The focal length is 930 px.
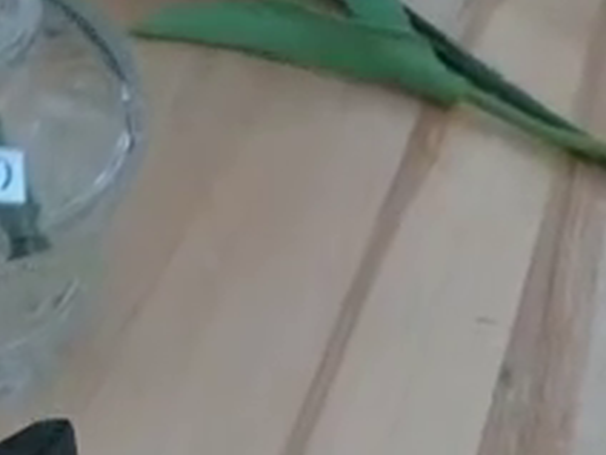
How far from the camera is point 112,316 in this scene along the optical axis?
0.229 meters

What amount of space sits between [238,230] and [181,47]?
0.213ft

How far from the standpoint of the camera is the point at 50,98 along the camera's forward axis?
0.514ft

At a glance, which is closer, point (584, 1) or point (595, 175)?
point (595, 175)

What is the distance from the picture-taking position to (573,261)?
0.278m

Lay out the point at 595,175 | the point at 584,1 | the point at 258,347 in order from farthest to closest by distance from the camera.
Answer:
the point at 584,1 → the point at 595,175 → the point at 258,347

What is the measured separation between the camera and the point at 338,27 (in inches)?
11.39

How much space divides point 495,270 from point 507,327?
0.018 m

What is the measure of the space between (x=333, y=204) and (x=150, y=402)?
80 mm

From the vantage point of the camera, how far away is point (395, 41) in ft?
0.957

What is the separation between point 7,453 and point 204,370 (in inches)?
5.28

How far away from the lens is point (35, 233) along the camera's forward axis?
0.502 feet

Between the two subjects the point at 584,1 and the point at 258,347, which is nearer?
the point at 258,347

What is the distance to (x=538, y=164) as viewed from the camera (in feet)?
0.971

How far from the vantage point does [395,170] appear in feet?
0.914

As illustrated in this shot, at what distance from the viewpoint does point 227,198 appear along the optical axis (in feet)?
0.845

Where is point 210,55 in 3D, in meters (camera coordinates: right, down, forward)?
(-0.028, -0.051, 0.284)

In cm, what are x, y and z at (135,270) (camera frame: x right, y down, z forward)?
(-4.3, 1.1, 23.8)

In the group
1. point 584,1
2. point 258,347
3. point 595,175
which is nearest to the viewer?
point 258,347

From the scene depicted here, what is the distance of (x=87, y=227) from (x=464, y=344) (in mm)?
125

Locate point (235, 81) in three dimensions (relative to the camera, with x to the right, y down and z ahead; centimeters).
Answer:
(-2.0, -4.3, 28.0)
